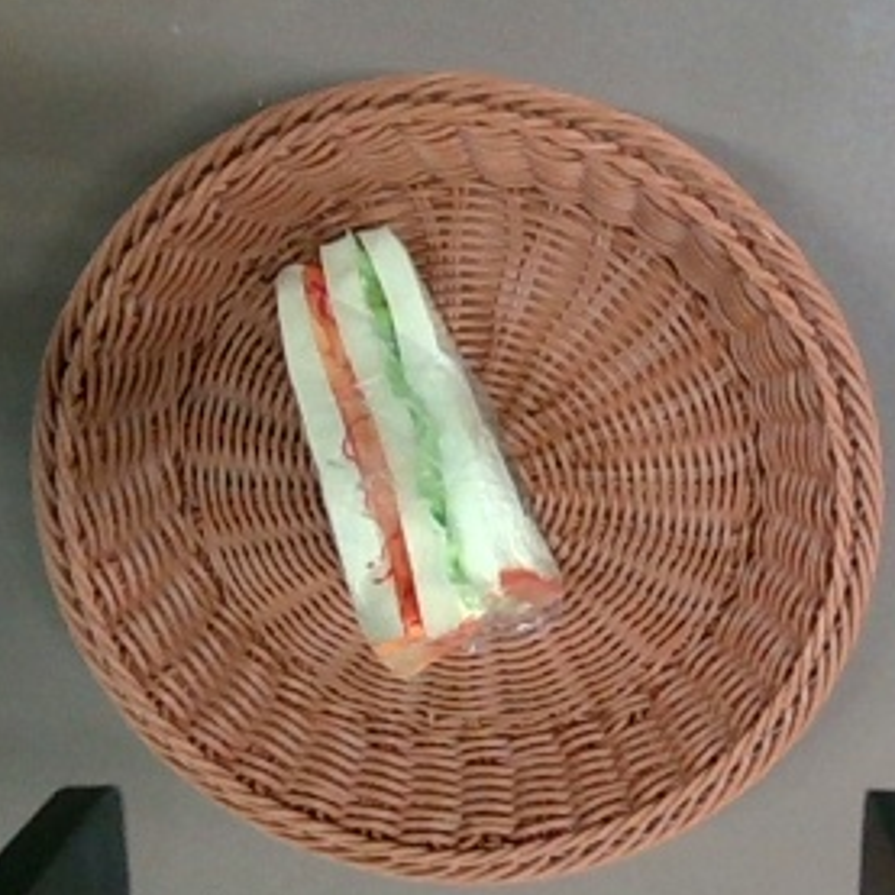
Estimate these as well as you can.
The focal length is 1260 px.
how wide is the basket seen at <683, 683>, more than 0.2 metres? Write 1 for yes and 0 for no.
1
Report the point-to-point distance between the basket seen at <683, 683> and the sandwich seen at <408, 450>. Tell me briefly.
roughly 0.152 metres
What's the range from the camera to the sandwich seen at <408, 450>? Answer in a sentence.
It's about 0.395 metres away.
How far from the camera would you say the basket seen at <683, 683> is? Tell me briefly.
Around 0.475 metres.
